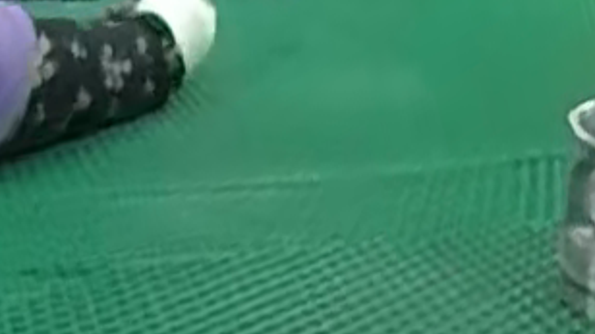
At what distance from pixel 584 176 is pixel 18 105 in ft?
1.266

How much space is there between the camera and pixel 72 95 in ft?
2.722

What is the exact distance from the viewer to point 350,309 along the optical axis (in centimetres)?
73.0

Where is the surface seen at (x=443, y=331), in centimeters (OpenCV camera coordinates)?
(8.3, 9.3, 73.4)

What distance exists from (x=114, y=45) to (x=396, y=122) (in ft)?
1.612

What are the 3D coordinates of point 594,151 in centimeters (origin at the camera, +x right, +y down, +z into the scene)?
(13.4, -0.7, 58.8)

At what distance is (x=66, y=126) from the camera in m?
0.830

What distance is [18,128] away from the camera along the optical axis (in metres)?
0.820

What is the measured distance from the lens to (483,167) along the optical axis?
82.1 cm

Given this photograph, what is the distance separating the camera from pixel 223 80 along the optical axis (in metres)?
1.126

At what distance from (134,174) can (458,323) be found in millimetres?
207

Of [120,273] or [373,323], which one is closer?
[120,273]

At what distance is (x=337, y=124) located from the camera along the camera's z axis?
1257mm

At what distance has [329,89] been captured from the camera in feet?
4.089

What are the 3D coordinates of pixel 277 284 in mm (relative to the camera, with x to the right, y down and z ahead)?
(-11, 65, 710)

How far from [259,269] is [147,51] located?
0.237m

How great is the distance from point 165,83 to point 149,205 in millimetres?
169

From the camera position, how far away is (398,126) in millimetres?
1264
